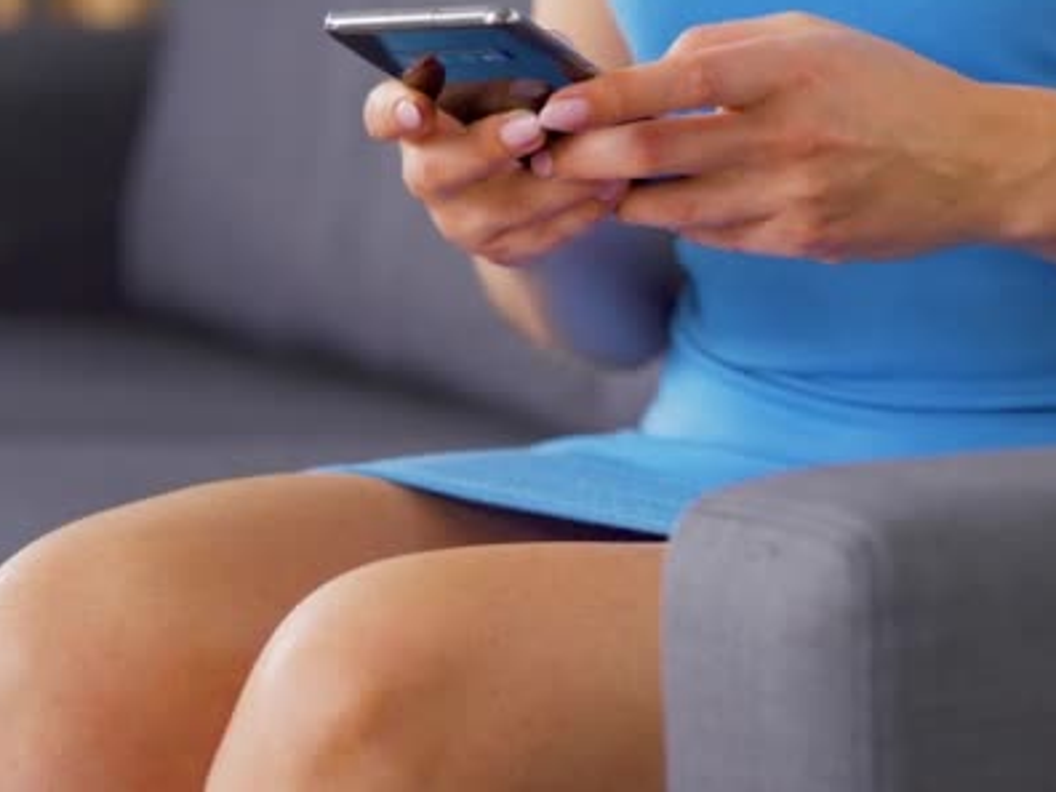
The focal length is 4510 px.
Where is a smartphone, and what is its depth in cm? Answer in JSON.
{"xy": [465, 54], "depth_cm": 155.1}
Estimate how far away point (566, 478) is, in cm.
174.3
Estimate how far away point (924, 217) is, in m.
1.557
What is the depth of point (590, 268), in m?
1.904
